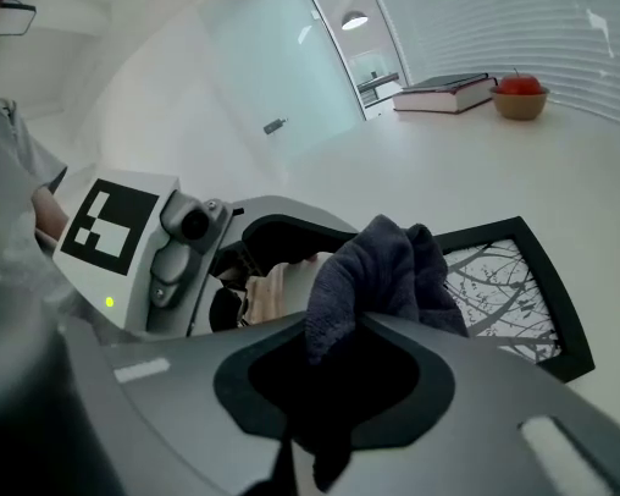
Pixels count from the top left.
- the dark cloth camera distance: 109 mm
